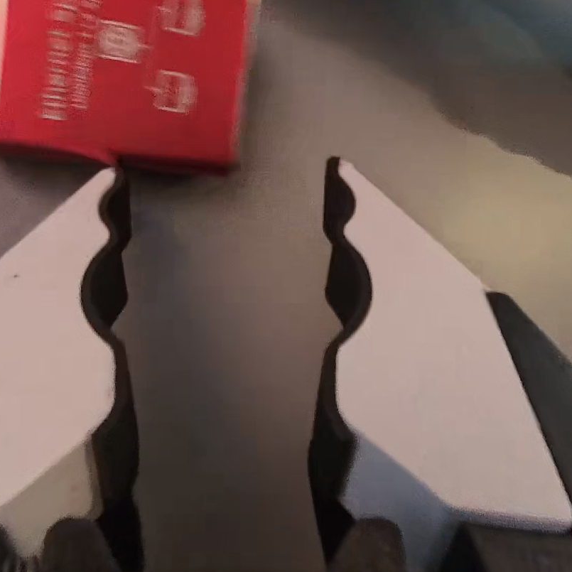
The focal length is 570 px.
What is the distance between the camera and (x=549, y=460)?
7.3 centimetres

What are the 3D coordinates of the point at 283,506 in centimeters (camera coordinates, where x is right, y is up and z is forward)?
(-0.3, -6.4, 17.8)

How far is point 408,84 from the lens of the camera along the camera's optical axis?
215 millimetres

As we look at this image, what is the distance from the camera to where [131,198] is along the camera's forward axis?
0.529 feet

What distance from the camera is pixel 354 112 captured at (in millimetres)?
202

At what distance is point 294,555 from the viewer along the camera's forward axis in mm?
178

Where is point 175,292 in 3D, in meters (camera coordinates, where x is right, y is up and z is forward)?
(-0.033, -0.001, 0.166)

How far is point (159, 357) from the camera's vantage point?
0.532ft

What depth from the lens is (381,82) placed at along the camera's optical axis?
0.209 m

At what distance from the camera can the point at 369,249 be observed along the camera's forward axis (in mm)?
103

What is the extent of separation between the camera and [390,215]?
11.2cm
